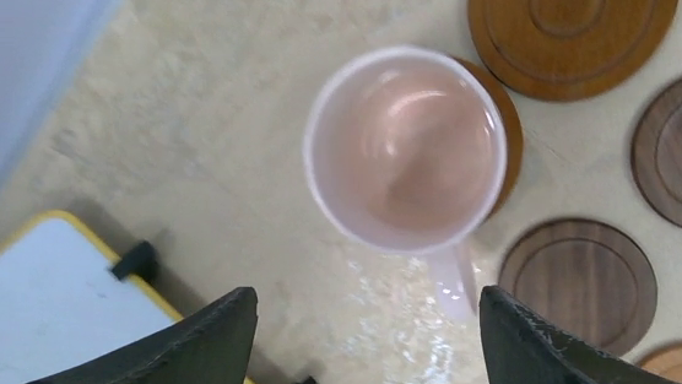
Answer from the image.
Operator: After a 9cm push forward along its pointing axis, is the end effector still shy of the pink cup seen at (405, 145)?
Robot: Yep.
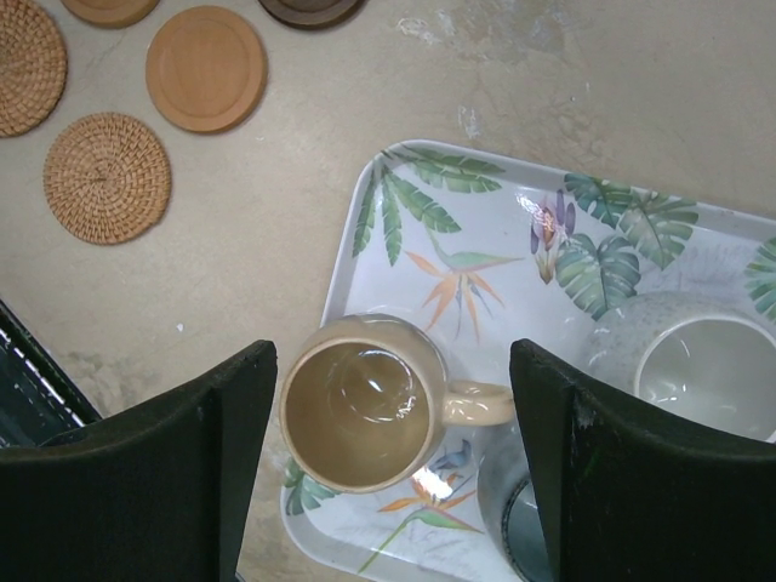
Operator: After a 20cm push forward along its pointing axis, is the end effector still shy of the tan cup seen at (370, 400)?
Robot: Nope.
